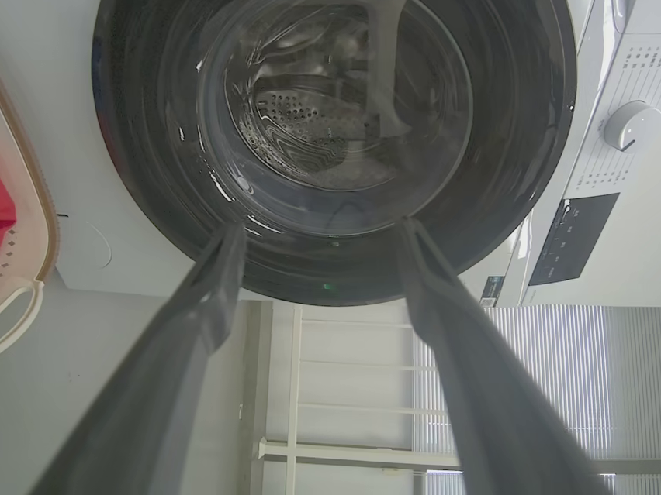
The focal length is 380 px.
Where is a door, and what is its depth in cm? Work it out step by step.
Location: (145, 132)
Edge pixels: (99, 121), (570, 121)
Size in pixels = 570 - 99 = 471 px
True size ≈ 49.0 cm
Depth = focal length · true size / size in pixels = 380 · 49.0 / 471 = 39.5 cm
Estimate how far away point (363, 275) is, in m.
0.506
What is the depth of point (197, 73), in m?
0.401
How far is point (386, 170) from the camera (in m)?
0.493
